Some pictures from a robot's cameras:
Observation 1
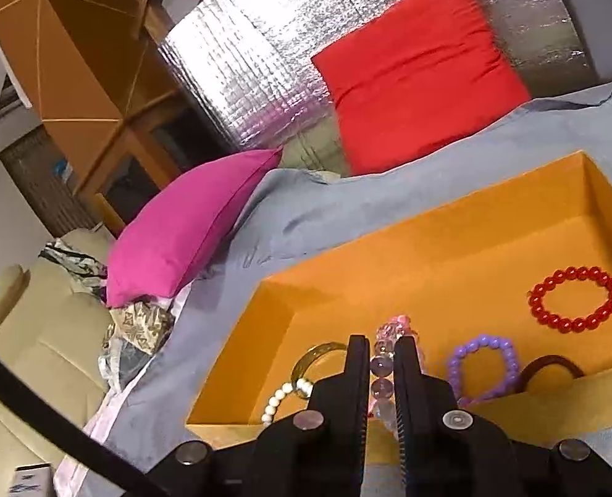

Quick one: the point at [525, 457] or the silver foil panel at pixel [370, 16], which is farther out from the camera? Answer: the silver foil panel at pixel [370, 16]
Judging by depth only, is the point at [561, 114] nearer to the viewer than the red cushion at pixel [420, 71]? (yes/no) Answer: yes
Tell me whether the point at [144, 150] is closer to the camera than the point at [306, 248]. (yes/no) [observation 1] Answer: no
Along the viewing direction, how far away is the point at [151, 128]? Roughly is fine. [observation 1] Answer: around 0.99 m
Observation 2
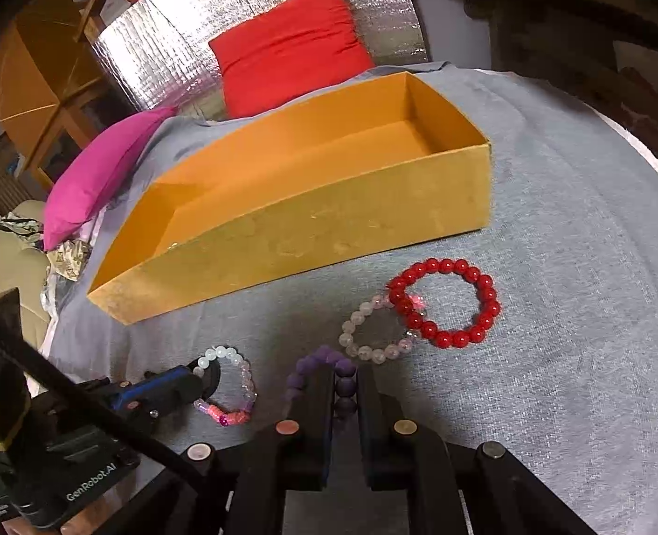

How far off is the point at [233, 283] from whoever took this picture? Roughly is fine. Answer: around 0.21 m
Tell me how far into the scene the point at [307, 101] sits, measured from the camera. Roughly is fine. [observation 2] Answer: around 0.28 m
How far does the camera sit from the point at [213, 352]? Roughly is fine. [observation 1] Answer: around 0.53 m
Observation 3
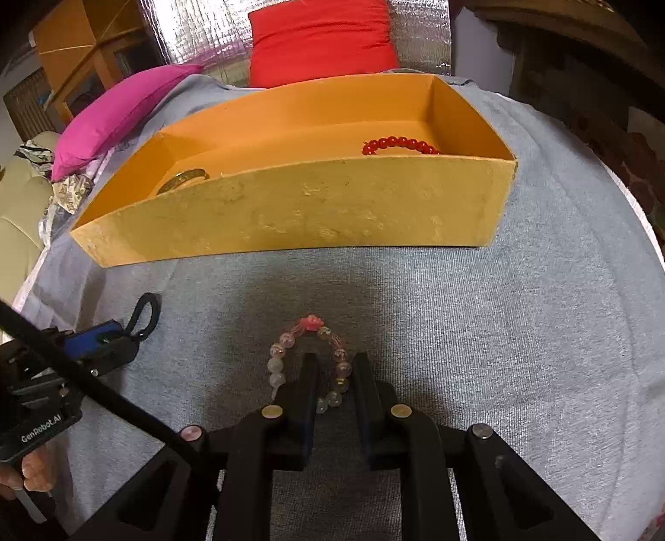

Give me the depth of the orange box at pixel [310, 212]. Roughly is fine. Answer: around 0.14 m
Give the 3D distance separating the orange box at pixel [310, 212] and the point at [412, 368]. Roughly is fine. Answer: around 0.09 m
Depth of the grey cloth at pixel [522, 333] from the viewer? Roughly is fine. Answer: around 0.11 m
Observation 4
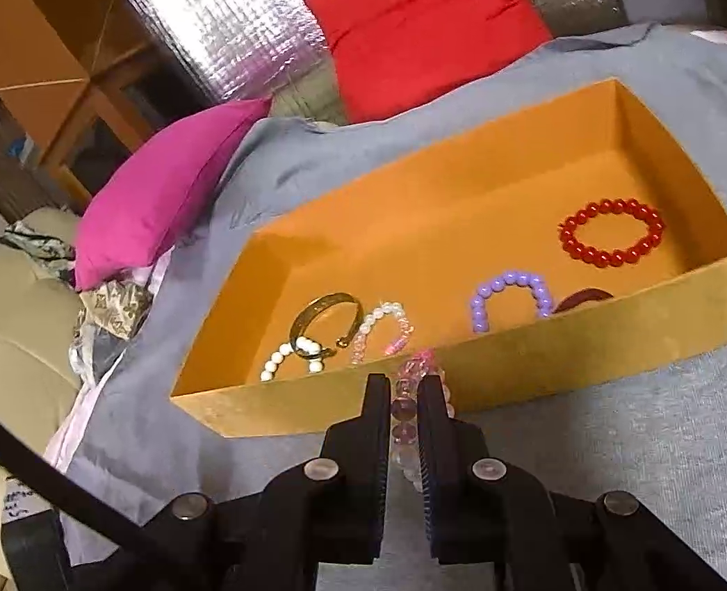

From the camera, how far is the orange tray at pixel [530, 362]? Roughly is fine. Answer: around 0.18 m
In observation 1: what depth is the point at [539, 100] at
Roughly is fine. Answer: around 0.47 m
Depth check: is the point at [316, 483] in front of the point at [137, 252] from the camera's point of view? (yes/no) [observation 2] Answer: yes
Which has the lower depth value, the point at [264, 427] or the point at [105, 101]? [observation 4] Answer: the point at [264, 427]
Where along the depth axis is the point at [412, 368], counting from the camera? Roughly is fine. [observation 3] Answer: around 0.11 m
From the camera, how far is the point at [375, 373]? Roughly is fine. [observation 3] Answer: around 0.12 m
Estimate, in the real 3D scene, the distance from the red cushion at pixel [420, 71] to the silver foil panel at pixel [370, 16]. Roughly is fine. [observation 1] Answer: around 0.23 m
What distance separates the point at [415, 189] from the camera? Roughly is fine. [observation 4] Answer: around 0.35 m
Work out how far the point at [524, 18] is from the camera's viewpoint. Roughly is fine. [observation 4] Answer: around 0.56 m
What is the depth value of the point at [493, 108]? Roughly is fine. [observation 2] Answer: around 0.25 m
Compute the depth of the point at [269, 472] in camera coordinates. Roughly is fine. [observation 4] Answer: around 0.28 m
